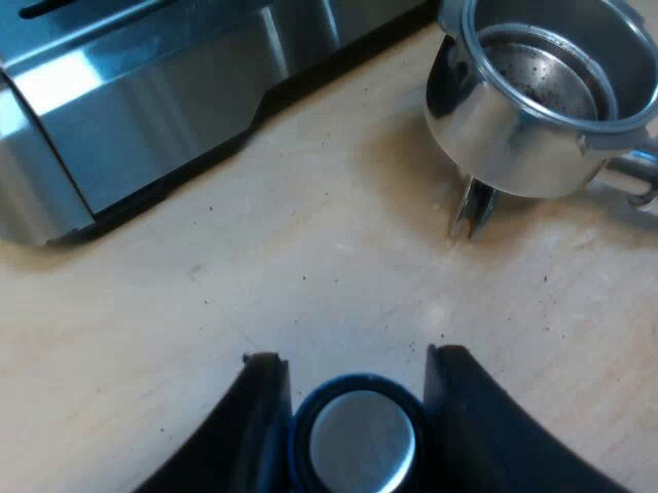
does the camera sit more than 8 cm from the spot at (132, 262)
yes
I want the depth gap: how far behind the blue tamper at (360, 442) is the pale bench at (308, 257)?
about 9.9 cm
Depth estimate for the spot at (269, 198), please.
about 21.1 cm
Depth to the spot at (552, 355), please.
about 19.1 cm
What's the camera's distance to the spot at (444, 49)?
about 16.9 cm
I want to know how far the spot at (82, 202) is from the blue tamper at (360, 442).
about 11.3 cm
